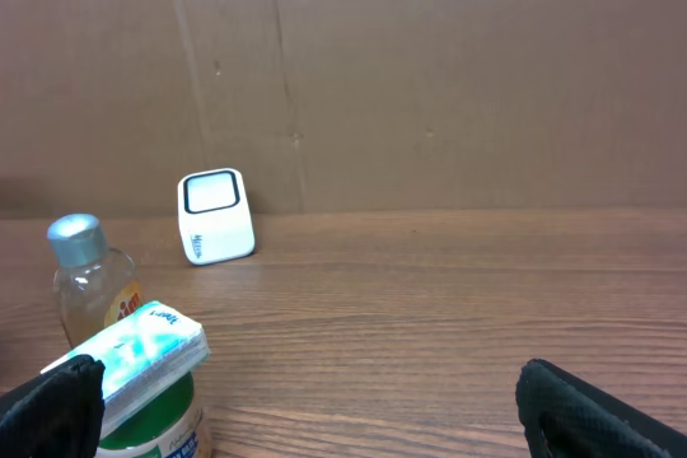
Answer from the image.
(1) Fingertips: closer than 30 cm to the teal packet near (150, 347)? Write 1 for yes and 0 for no.
Solution: 1
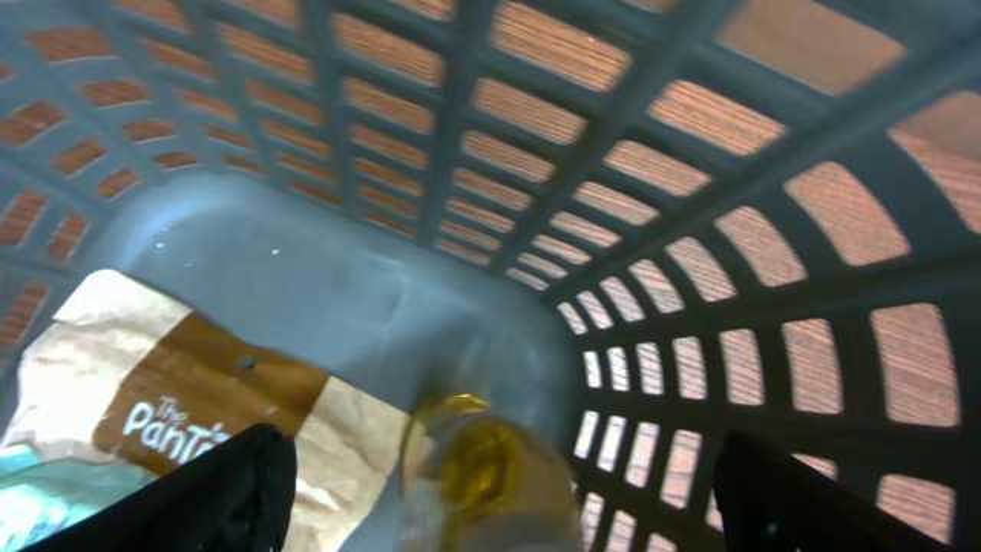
(2) Fingertips: closer than 6 cm to the basket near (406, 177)? Write 1 for yes and 0 for no.
Solution: 0
